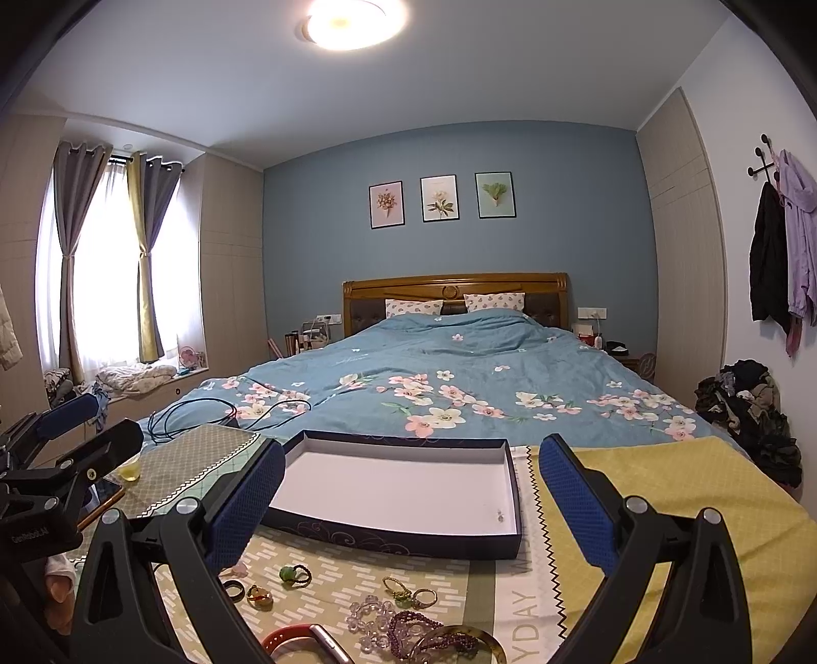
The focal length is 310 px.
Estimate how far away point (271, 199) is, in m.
2.72
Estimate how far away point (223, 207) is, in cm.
223.1
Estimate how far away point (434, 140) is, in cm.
223.9
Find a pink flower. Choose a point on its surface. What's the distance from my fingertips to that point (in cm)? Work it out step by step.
Where the fingertips would meet: pixel (413, 440), depth ≈ 12.9 cm
Pink flower: pixel (489, 411), depth ≈ 77.9 cm
Ahead = object depth − fingertip depth = 77.9 − 12.9 = 65.0 cm
Right of the fingertips ≈ 20.1 cm
Down from the fingertips ≈ 11.1 cm
Distance = √(ahead² + right² + down²) = √(65.0² + 20.1² + 11.1²) = 68.9 cm
